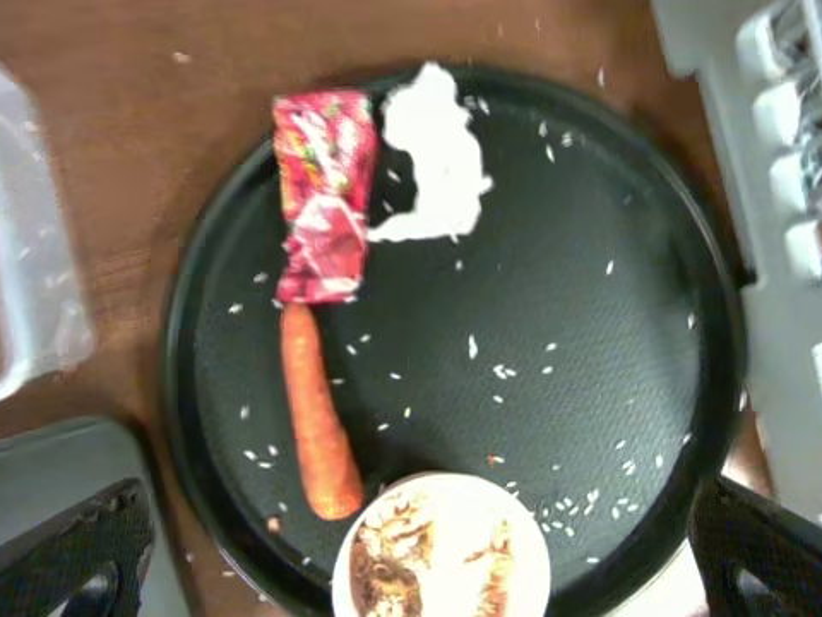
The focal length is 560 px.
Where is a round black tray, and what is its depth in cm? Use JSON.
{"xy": [613, 343], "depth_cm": 36.9}
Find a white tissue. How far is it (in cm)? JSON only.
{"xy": [434, 155], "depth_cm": 32.7}
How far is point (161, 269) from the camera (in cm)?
33.3
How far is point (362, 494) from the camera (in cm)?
32.5
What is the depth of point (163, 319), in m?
0.319
